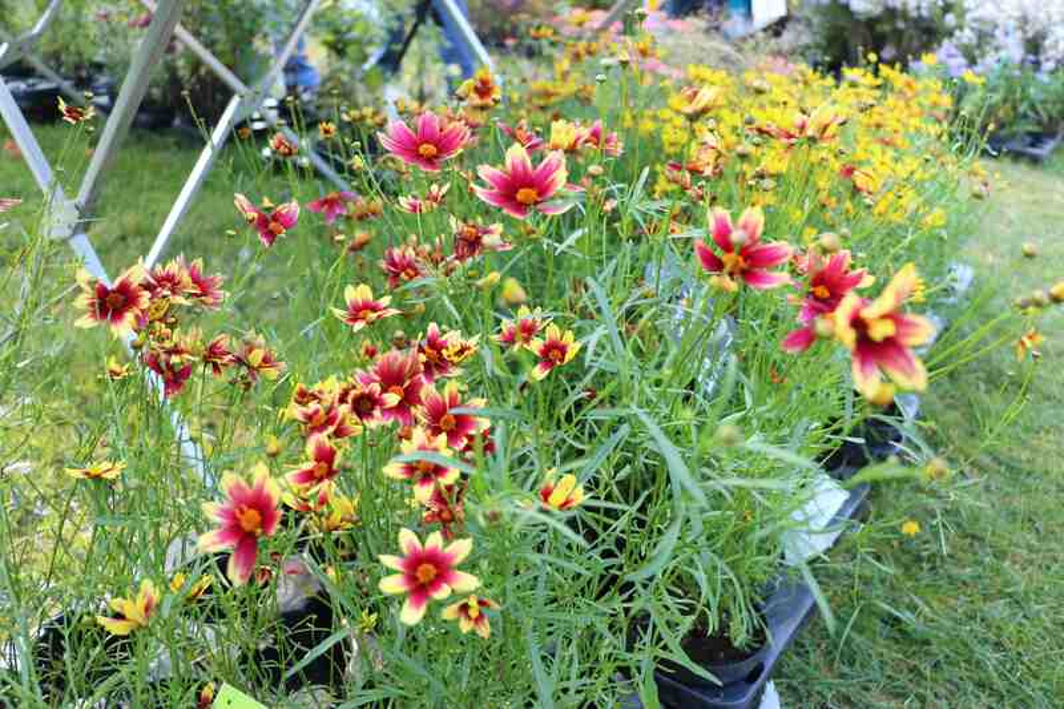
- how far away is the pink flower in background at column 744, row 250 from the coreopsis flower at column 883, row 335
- About 96 mm.
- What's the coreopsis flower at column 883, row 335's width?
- roughly 48 mm
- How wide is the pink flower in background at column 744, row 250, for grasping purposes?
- Just about 42 mm.
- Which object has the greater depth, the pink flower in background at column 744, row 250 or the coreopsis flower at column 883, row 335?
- That would be the pink flower in background.
